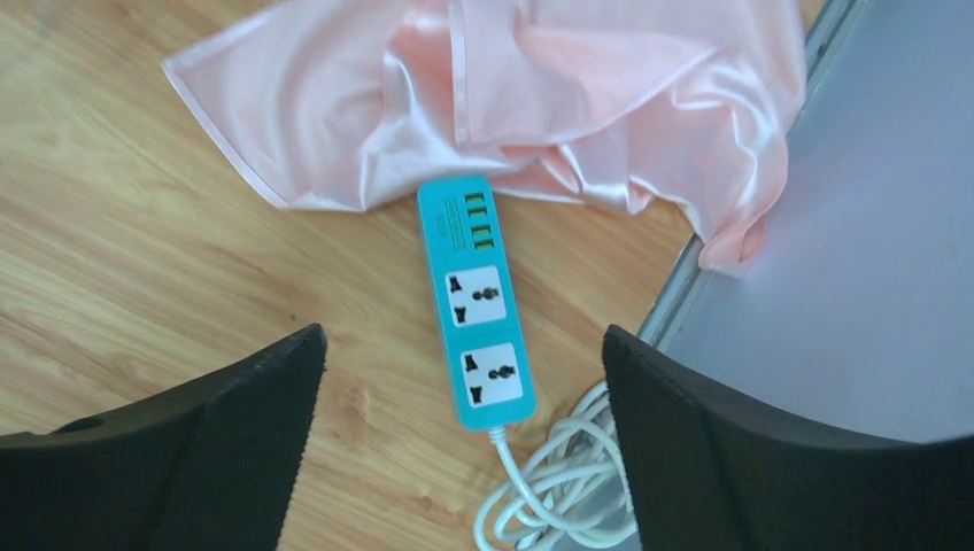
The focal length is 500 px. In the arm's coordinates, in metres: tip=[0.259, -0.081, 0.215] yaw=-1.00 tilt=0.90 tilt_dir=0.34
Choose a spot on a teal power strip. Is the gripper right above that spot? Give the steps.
Teal power strip: pixel (481, 333)
Spot straight below the gripper: (396, 301)
Gap right in the picture ≈ 0.047 m
Gap up in the picture ≈ -0.019 m
Picture right, in the arm's axes = (cos(yaw), sin(yaw)) = (cos(-1.00), sin(-1.00)) = (0.540, -0.841)
Picture up, in the arm's axes = (-sin(yaw), cos(yaw)) = (0.841, 0.540)
Move = gap right × picture right + gap up × picture up = 0.047 × (0.540, -0.841) + (-0.019) × (0.841, 0.540) = (0.009, -0.050) m
New position = tip + move = (0.259, -0.081) + (0.009, -0.050) = (0.268, -0.131) m
Length of the move = √(0.009² + (-0.050)²) = 0.051 m
Lined up (within 0.02 m)? 0.051 ≥ 0.02, so no
